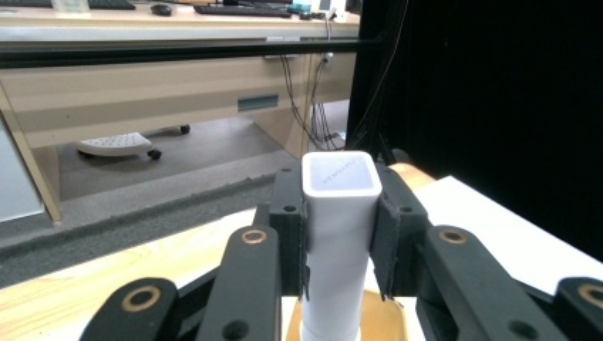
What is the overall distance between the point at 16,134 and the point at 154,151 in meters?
0.657

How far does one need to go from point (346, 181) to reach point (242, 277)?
0.147 feet

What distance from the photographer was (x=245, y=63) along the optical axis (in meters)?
1.355

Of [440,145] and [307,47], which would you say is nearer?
[307,47]

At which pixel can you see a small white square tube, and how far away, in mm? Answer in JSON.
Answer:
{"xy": [339, 235], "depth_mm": 91}

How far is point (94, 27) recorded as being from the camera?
0.924m

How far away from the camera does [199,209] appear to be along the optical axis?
4.518ft

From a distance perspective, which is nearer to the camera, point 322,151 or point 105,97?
point 105,97

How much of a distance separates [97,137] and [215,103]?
18.96 inches

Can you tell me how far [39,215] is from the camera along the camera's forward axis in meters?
1.208

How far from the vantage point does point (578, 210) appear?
3.320 feet

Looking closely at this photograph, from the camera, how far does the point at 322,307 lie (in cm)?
10.7

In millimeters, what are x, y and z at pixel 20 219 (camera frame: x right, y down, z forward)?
(-1080, 187, 1176)

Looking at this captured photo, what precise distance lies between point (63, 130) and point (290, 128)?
1.059 m

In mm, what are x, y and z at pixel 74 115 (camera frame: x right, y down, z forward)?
(-825, -200, 1111)

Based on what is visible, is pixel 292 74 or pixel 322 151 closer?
pixel 292 74

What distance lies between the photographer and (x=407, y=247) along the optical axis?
3.00 inches

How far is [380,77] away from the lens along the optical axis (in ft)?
4.441
